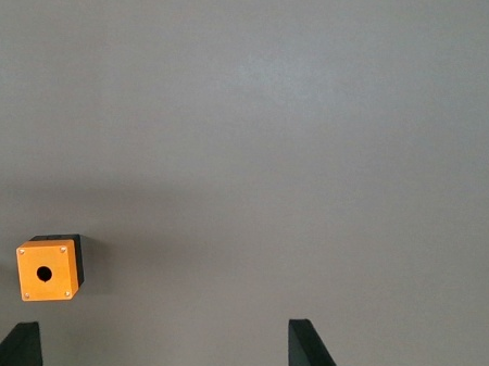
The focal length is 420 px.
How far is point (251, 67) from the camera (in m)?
0.60
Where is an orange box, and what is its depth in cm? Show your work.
Location: (51, 272)
Opposite edges: (18, 270), (80, 265)
Span in the image = sqrt((80 - 18)^2 + (270 - 265)^2) = 62 px
Actual span: about 8.4 cm
Distance from the camera = focal length * actual span / span in the image = 420 * 8.4 / 62 = 56.9 cm
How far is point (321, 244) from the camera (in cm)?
62.9
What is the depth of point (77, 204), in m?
0.63
